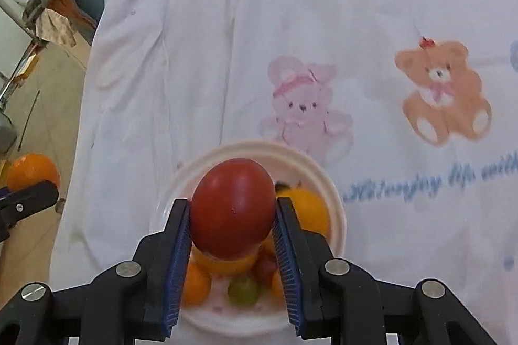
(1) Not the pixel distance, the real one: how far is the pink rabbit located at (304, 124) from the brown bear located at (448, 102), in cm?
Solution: As the crow flies, the pink rabbit located at (304, 124) to the brown bear located at (448, 102) is 16.5 centimetres.
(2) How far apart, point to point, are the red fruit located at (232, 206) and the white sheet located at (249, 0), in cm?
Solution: The Euclidean distance from the red fruit located at (232, 206) to the white sheet located at (249, 0) measures 43.8 centimetres.
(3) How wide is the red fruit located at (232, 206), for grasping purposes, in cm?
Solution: The width across the red fruit located at (232, 206) works out to 3.0 centimetres.
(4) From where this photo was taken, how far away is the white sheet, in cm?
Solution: Relative to the camera, the white sheet sits at a depth of 48.2 centimetres.
